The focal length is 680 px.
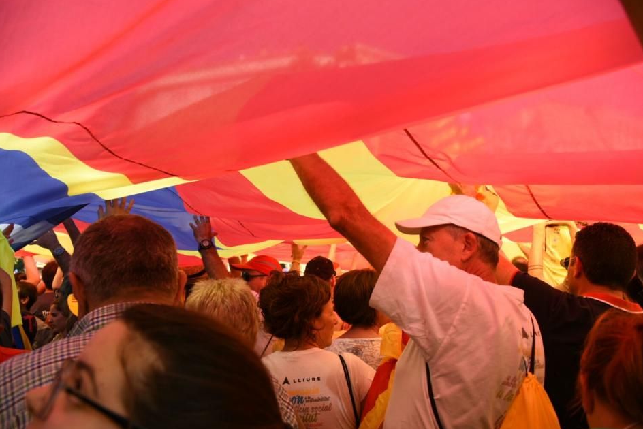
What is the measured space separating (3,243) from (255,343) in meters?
1.24

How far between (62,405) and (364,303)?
8.75 ft

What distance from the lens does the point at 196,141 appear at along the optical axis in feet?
7.18

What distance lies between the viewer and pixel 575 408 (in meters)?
2.35

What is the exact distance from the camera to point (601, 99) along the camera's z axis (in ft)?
7.54

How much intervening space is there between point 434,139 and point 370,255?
99cm

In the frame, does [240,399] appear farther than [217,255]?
No

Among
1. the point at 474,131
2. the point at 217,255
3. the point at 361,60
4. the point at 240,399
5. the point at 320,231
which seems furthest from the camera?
the point at 320,231

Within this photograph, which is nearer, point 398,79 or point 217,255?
point 398,79

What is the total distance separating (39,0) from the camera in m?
1.76

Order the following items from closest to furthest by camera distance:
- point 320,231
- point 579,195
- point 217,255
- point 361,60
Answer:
point 361,60
point 579,195
point 217,255
point 320,231

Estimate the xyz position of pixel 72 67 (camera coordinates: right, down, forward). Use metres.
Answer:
(-0.73, -0.43, 1.97)

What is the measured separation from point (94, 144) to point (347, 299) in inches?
65.4

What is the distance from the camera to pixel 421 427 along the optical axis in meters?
1.91

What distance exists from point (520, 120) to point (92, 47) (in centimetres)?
151

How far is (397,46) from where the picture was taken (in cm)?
175

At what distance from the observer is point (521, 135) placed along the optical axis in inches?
101

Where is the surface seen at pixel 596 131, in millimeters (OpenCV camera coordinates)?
(984, -299, 2415)

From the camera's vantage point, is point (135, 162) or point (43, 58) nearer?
point (43, 58)

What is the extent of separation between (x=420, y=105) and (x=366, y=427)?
118cm

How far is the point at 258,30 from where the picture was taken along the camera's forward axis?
1771 millimetres

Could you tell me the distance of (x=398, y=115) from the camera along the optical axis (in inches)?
80.8

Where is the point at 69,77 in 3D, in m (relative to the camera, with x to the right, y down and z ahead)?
(-0.75, -0.41, 2.01)
